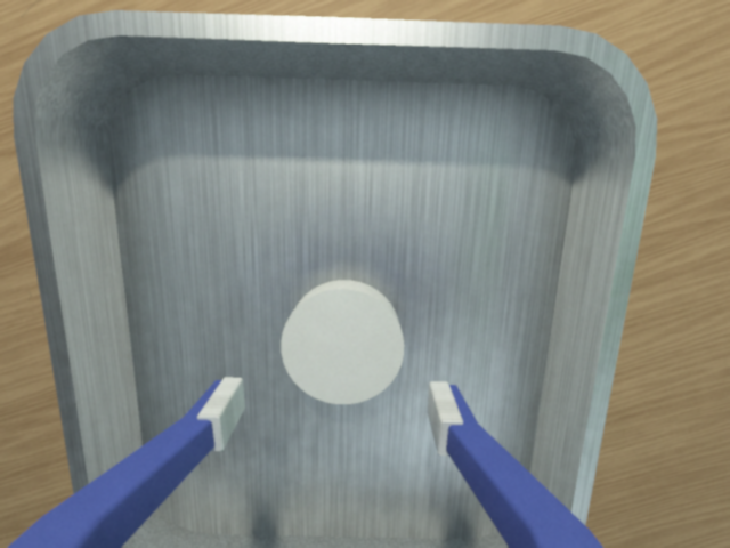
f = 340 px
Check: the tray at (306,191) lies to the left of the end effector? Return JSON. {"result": true}
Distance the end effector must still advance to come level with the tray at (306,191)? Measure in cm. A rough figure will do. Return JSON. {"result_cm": 6}
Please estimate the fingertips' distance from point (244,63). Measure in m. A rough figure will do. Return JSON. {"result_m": 0.14}
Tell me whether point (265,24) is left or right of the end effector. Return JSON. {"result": "left"}
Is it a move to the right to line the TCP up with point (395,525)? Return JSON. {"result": true}
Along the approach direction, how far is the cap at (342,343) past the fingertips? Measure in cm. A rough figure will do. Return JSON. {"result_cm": 3}
